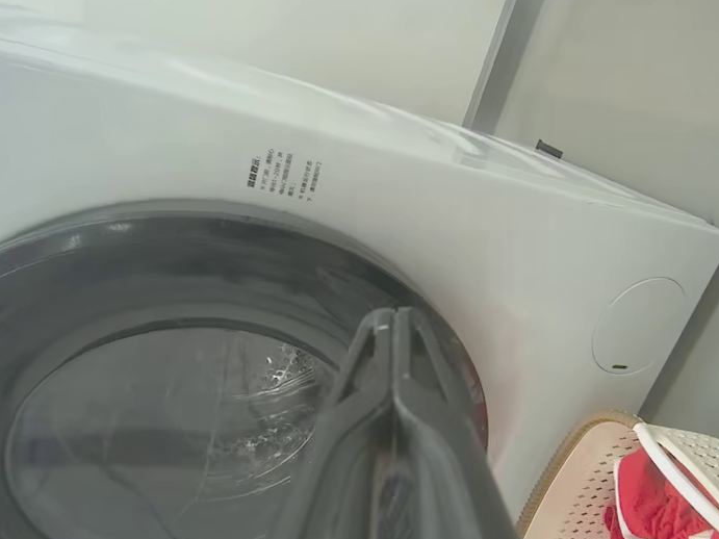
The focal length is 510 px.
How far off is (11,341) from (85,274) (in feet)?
0.241

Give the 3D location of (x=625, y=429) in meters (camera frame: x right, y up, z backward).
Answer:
(0.240, -0.144, -0.429)

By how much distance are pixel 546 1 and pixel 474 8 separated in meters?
0.164

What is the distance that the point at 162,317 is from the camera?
0.399m

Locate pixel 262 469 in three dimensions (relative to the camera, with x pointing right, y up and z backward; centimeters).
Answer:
(-9.6, -20.2, -51.3)

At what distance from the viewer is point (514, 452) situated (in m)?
0.512

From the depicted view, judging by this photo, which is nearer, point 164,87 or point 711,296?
point 164,87

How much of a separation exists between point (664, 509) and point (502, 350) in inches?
8.33

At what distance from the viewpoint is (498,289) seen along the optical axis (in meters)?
0.444

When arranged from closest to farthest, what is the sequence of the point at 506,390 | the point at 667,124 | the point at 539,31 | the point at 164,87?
the point at 164,87, the point at 506,390, the point at 667,124, the point at 539,31

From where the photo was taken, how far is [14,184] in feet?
1.175

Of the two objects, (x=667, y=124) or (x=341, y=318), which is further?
(x=667, y=124)

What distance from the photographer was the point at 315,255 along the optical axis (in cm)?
38.3

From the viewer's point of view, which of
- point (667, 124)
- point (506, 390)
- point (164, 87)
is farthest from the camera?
point (667, 124)

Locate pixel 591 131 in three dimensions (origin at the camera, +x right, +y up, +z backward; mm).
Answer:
(362, 215, -783)

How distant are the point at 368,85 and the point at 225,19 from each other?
26.5cm

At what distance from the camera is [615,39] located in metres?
0.766

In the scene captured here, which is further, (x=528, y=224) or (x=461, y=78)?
(x=461, y=78)

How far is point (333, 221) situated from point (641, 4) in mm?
631

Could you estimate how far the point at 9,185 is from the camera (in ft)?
1.174

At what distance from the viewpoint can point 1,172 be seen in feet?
1.164

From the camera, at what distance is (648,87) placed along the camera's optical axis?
0.673 m

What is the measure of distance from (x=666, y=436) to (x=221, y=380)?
15.07 inches
